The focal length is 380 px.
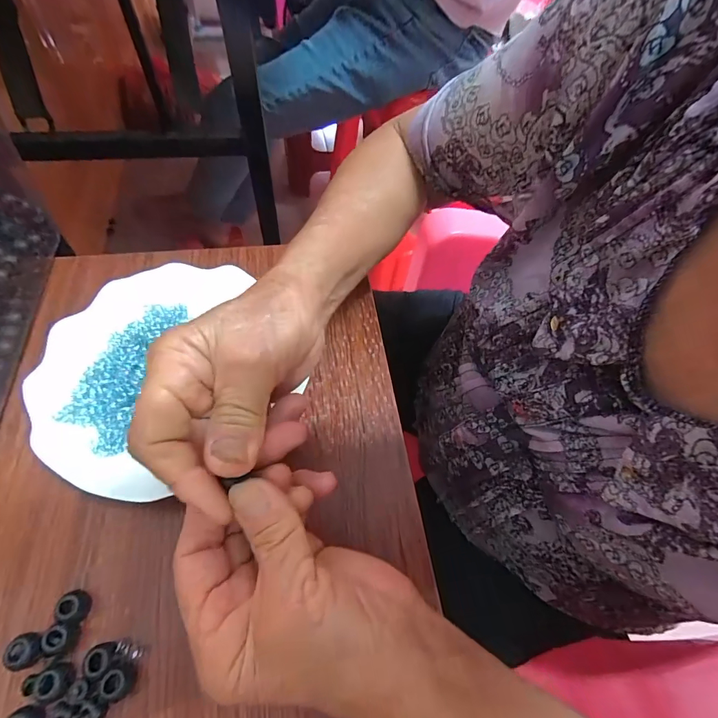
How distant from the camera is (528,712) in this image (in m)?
0.167

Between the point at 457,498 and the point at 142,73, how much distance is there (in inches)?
72.16

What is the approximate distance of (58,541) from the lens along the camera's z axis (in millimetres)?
239

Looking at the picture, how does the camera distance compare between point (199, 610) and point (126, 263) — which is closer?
point (199, 610)

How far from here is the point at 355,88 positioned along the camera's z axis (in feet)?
2.087

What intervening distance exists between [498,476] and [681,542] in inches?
5.19

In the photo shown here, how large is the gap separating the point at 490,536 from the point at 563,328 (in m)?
0.198

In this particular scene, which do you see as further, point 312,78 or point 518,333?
point 312,78

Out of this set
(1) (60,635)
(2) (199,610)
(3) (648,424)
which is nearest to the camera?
(2) (199,610)

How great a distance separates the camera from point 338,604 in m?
0.142

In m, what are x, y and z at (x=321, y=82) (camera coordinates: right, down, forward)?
(-0.062, -0.454, 0.632)

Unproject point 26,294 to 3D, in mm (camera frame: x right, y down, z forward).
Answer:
(-266, -52, 308)

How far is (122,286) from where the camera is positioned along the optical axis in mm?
309

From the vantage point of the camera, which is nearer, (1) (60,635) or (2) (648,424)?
(2) (648,424)

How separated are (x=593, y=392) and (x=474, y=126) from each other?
0.576 feet

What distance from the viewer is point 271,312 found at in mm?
180

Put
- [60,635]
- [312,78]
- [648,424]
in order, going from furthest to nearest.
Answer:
[312,78]
[60,635]
[648,424]

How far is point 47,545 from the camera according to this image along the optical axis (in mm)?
237

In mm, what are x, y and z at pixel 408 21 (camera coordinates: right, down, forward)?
(74, -505, 576)

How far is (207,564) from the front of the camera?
160mm

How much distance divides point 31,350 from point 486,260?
1.139ft

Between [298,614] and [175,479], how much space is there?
70 mm

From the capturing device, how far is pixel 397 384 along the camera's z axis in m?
0.487
